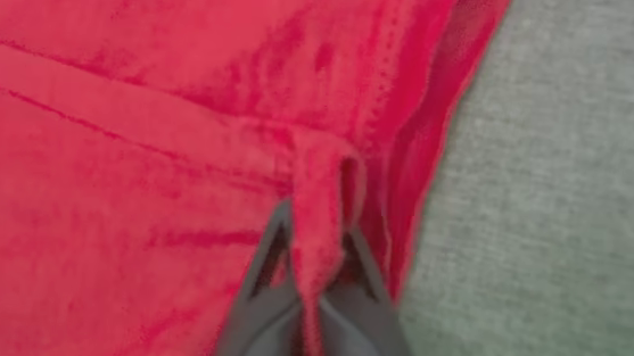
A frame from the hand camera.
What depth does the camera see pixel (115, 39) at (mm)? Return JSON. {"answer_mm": 122}
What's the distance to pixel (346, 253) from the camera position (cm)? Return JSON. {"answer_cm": 9.1}
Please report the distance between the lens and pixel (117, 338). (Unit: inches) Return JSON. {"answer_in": 4.0}
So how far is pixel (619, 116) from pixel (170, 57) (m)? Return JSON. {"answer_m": 0.088}
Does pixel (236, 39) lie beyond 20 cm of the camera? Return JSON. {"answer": false}
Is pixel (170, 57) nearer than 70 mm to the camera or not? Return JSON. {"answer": false}
